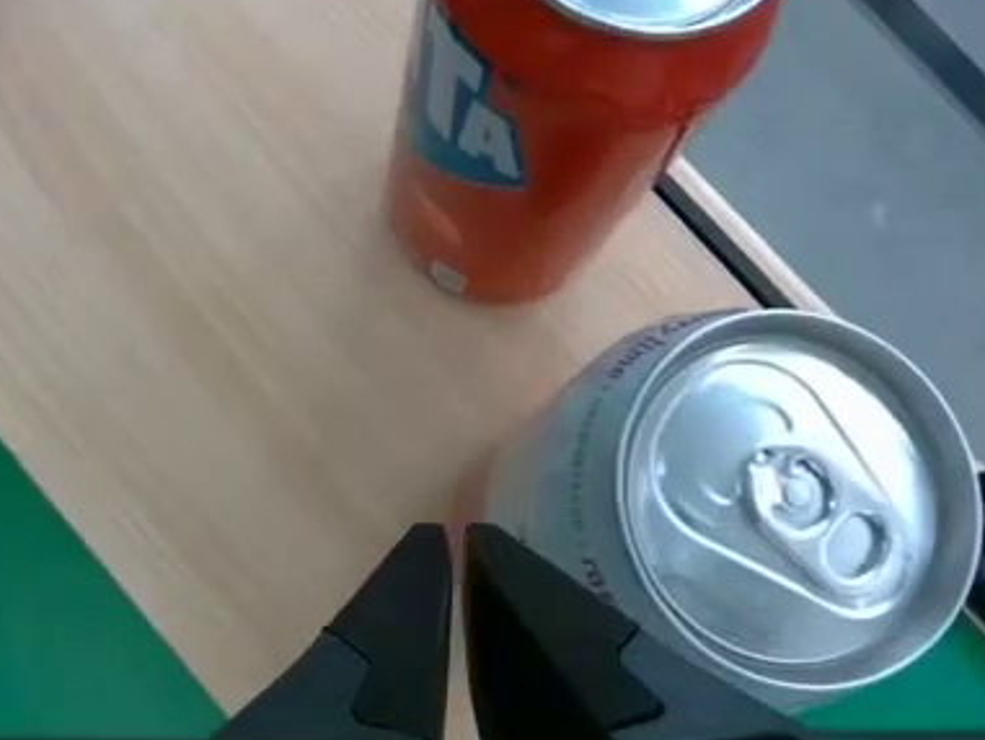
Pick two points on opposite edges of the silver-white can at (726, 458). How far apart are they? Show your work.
Actual size ≈ 7.0 cm
Edge pixels: (592, 365), (952, 616)
Size in the image = √((952 − 592)² + (616 − 365)²) = 439 px
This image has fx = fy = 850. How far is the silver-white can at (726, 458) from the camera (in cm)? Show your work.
Depth = focal length × actual size ÷ size in the image = 850 × 7.0 ÷ 439 = 13.6 cm
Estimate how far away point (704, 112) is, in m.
0.151
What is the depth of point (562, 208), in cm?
17.9
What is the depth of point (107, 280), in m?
0.242
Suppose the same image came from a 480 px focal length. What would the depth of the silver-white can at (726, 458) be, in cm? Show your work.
Depth = focal length × actual size ÷ size in the image = 480 × 7.0 ÷ 439 = 7.7 cm
